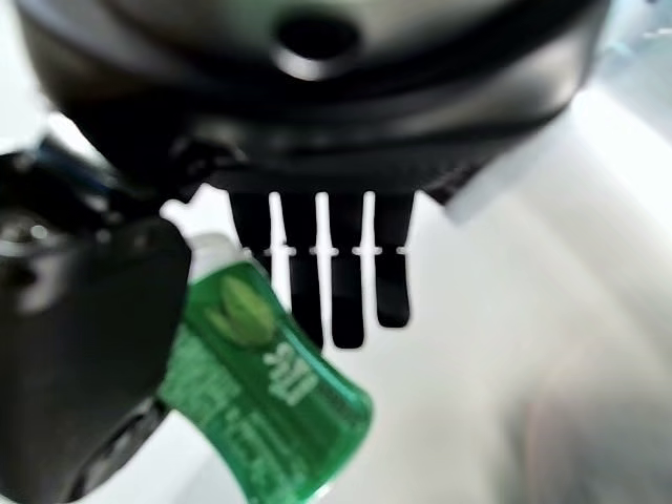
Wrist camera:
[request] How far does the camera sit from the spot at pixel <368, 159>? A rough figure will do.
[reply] Depth: 6 centimeters.
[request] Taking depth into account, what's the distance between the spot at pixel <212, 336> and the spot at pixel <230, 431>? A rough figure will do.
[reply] Around 3 centimeters.
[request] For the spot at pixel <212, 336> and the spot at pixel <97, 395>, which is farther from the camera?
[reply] The farther one is the spot at pixel <212, 336>.
